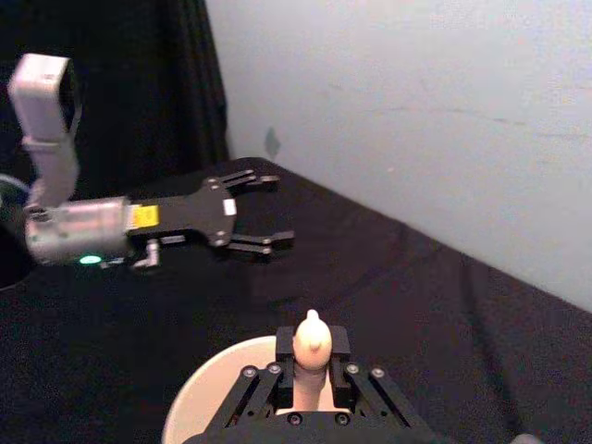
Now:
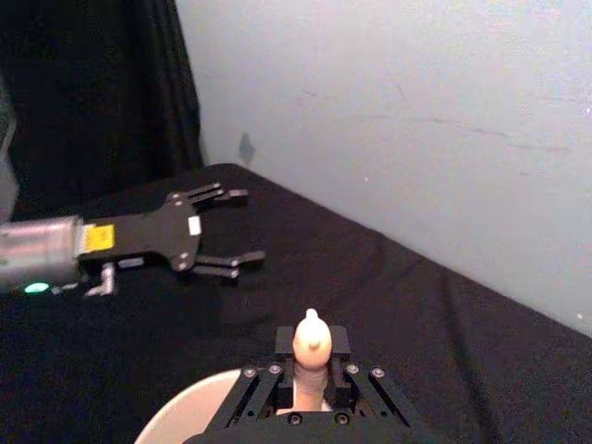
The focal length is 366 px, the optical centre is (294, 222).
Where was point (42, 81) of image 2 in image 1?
[83, 80]
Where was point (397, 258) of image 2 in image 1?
[418, 245]
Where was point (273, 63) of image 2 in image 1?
[299, 59]
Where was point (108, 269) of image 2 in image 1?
[153, 244]
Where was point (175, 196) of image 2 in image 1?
[211, 181]
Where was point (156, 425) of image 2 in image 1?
[198, 379]
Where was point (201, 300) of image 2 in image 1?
[231, 281]
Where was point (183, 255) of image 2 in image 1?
[220, 233]
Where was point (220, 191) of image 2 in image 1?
[252, 177]
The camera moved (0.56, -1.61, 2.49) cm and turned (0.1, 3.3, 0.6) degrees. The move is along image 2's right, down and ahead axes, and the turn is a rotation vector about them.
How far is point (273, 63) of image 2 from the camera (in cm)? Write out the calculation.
In image 1: (299, 59)
Lens distortion: small
Corrected for the turn = (299, 59) rotated by (-0.1, -3.3, -0.6) degrees = (276, 60)
Shift in x = 276 - 273 = 3 px, too small to triangulate
Depth by eye ≈ 59.9 cm
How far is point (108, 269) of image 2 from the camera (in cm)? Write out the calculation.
In image 1: (153, 244)
Lens distortion: small
Corrected for the turn = (153, 244) rotated by (-0.1, -3.3, -0.6) degrees = (128, 247)
Shift in y = 247 - 269 = -22 px
Pixels from centre = 247 - 222 = 25 px
Depth = (focal length * move down - pixels from centre * move ahead) / shift = (366 * (-1.61) - 25 * 2.49) / (-22) = (-589.26 - 62.25) / (-22) = -651.51 / (-22) = 29.6 cm
